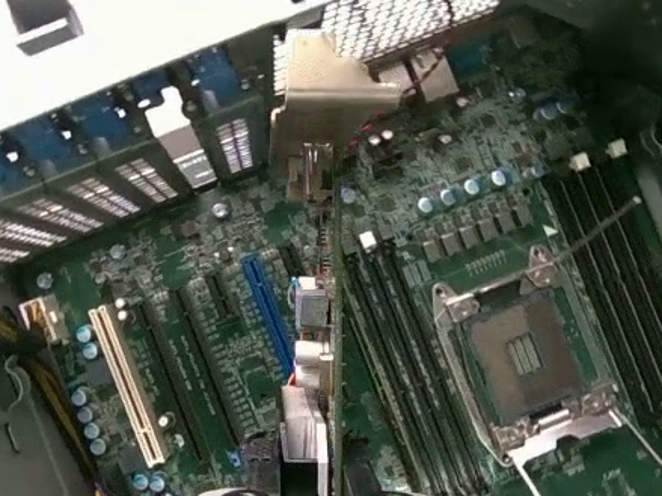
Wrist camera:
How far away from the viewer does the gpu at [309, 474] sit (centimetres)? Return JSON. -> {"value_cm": 13.3}
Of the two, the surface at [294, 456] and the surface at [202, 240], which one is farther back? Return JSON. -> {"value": "surface at [202, 240]"}
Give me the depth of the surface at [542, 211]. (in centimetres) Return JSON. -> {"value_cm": 32.8}
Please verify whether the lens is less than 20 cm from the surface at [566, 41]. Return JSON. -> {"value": false}
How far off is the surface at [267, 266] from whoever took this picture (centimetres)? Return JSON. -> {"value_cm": 31.2}
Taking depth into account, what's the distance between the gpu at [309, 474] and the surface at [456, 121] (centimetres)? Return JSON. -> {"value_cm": 24.0}
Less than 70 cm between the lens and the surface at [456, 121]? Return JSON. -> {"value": true}
